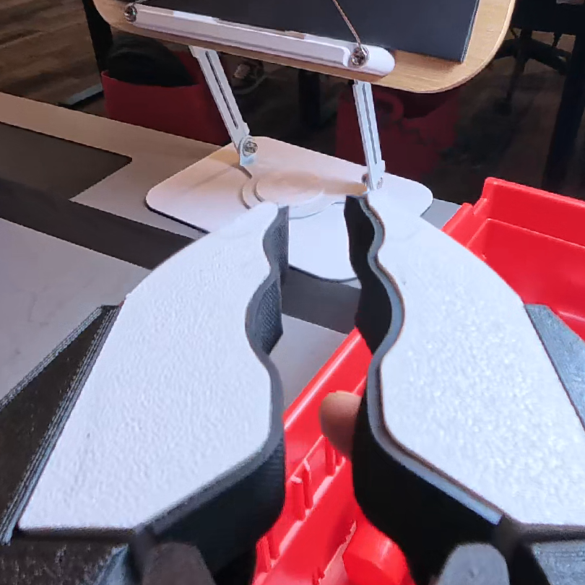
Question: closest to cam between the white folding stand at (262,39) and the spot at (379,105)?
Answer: The white folding stand at (262,39) is the nearer one.

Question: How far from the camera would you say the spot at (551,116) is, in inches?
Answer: The depth is 89.9 inches.

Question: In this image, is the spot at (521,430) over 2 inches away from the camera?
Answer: Yes

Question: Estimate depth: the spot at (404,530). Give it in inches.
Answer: It's 2.9 inches away.

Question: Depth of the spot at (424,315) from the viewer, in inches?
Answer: Close to 3.6 inches.

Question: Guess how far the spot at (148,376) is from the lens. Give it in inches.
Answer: I'd estimate 3.3 inches.

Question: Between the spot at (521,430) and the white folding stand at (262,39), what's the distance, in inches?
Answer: It's about 13.8 inches.

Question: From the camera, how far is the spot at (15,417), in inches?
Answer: Depth: 3.1 inches.

